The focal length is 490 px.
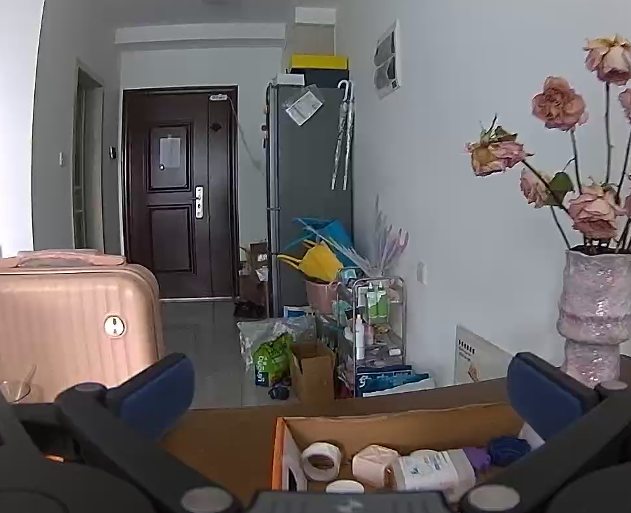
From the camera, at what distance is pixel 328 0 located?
3447 mm

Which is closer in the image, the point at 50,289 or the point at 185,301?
the point at 50,289

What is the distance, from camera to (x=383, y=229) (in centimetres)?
258.7

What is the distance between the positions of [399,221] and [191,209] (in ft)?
9.433

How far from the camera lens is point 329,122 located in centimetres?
311.1

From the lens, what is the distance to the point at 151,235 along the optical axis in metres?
4.642

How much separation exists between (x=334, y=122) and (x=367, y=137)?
1.233ft

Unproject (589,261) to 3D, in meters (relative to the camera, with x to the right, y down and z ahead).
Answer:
(0.417, 0.011, 0.669)

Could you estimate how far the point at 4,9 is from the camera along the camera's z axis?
2222 millimetres

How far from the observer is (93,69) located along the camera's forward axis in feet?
11.600

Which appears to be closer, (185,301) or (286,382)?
(286,382)

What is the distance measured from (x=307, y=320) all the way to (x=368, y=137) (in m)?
1.129

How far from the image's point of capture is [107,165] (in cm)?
413.7

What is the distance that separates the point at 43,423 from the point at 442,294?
185.4cm

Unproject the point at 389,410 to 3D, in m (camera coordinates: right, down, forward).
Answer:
(0.110, 0.233, 0.716)

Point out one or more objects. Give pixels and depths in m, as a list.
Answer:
- white bottle (431, 469): 0.470 m
- pink case (374, 463): 0.514 m
- tape roll (321, 460): 0.533 m

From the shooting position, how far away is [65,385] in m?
0.558

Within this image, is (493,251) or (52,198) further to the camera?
(52,198)
